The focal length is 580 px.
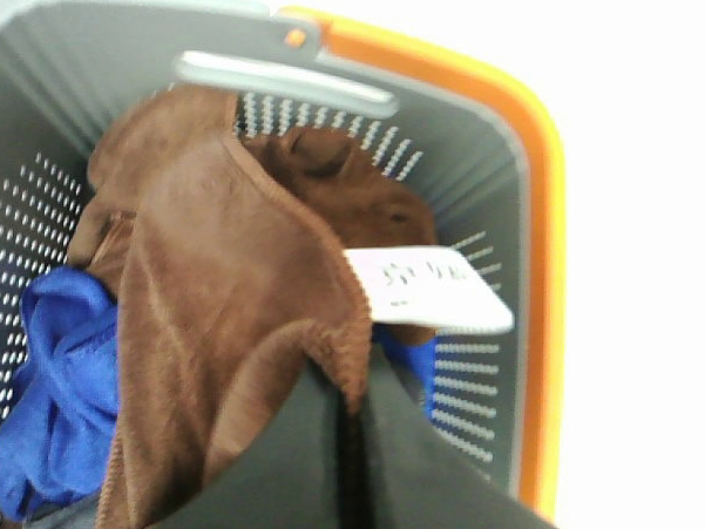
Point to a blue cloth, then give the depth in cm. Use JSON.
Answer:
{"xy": [51, 388], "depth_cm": 31.1}

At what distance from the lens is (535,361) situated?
0.832 feet

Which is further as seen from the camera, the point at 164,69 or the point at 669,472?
the point at 669,472

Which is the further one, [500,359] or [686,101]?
[686,101]

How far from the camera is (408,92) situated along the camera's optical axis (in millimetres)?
276

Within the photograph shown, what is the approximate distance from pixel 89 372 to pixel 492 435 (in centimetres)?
20.7

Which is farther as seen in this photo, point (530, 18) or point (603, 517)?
point (530, 18)

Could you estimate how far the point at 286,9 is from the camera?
0.782 feet

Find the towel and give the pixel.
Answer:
(226, 271)

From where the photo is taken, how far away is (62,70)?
26.9 cm

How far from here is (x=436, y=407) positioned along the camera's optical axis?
1.200 feet

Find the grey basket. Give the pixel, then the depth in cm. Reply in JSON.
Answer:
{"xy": [539, 212], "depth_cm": 26.1}

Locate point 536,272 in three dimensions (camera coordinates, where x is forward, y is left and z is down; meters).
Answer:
(0.260, -0.082, 0.003)

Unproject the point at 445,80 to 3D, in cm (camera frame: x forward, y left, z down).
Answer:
(26.2, -4.2, -8.4)

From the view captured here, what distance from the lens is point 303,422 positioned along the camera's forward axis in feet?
0.286

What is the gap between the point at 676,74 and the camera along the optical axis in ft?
1.621

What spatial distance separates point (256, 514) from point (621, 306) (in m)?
0.453

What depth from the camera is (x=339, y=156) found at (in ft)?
1.115

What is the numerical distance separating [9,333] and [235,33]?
201mm

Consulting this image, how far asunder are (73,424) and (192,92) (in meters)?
0.186
